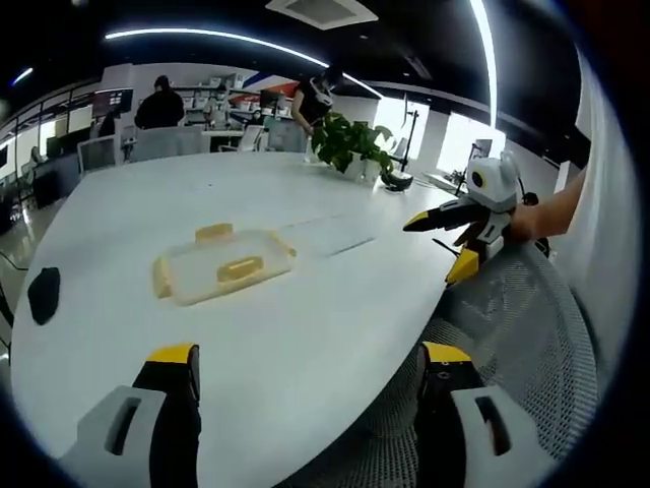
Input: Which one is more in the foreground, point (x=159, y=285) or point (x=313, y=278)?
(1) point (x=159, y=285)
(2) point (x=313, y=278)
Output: (1)
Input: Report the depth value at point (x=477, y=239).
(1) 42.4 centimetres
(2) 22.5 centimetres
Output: (2)
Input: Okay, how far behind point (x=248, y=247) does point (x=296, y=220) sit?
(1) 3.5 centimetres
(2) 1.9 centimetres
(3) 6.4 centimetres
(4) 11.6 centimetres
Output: (4)
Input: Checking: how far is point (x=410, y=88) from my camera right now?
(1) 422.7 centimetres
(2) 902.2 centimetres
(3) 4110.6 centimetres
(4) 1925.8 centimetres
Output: (1)
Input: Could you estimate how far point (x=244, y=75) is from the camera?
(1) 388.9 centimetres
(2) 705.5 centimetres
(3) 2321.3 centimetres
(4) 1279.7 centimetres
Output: (1)
